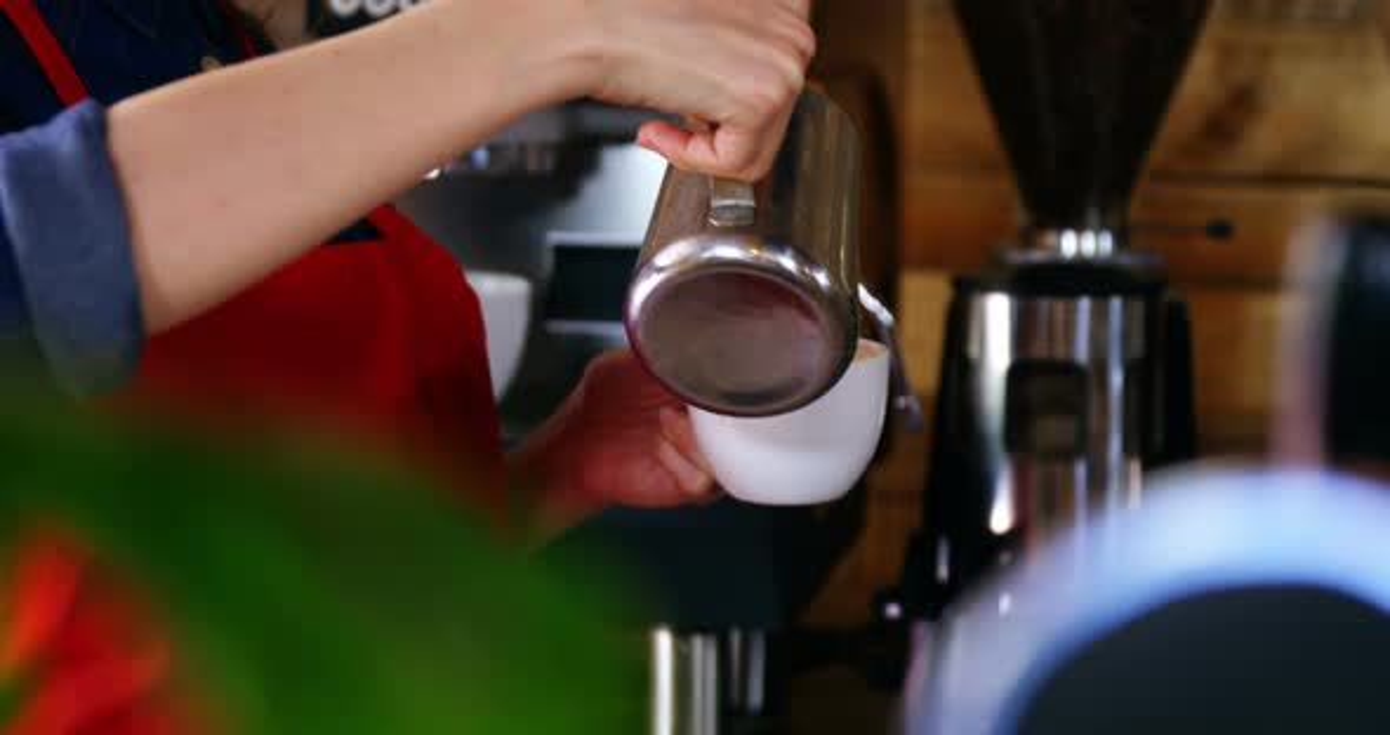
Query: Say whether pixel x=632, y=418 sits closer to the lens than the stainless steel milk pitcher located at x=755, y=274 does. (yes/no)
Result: no
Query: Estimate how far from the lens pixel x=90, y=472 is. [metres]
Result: 0.669 metres
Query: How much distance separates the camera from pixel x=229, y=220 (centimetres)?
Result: 84.4 centimetres
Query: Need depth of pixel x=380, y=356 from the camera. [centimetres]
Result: 115.9 centimetres
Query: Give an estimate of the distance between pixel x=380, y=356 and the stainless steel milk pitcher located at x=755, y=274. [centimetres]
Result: 36.9 centimetres
